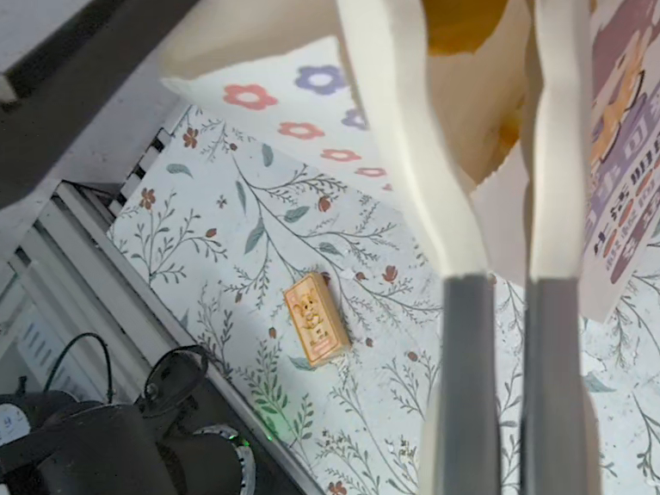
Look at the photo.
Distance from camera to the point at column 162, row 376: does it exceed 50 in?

no

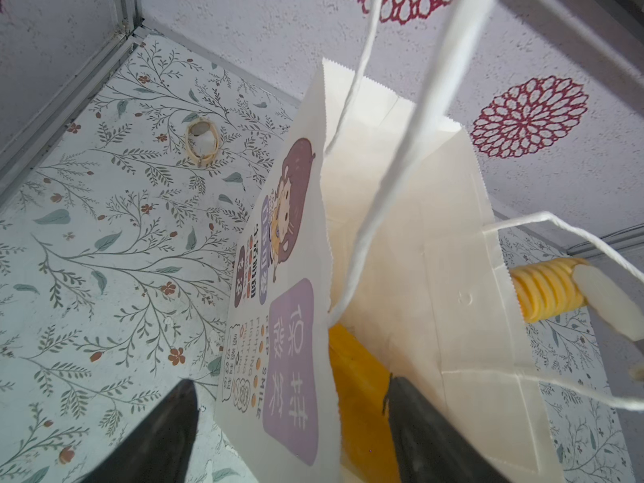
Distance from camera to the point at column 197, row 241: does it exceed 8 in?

yes

